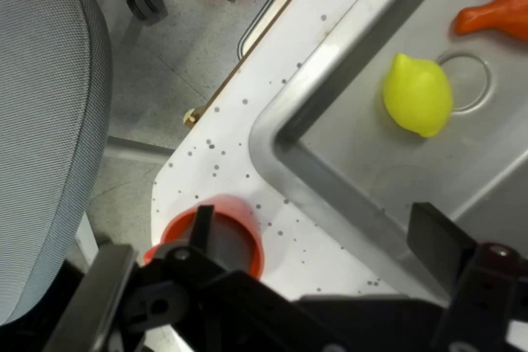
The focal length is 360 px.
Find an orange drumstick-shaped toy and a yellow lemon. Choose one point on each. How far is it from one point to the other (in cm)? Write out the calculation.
Orange drumstick-shaped toy: at (522, 22), depth ~ 22.0 cm
Yellow lemon: at (417, 95), depth ~ 22.5 cm
Gap in the image plane ~ 7.6 cm
Depth gap = 22.5 - 22.0 = 0.5 cm
Distance = sqrt(gap in the image plane**2 + depth gap**2) = sqrt(7.6**2 + 0.5**2) = 7.6 cm
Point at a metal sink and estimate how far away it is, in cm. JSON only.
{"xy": [268, 151], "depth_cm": 21.4}
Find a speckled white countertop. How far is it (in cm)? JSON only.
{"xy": [229, 134], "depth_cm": 21.8}
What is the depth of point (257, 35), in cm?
32.2
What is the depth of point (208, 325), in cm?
9.5
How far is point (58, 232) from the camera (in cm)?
39.0
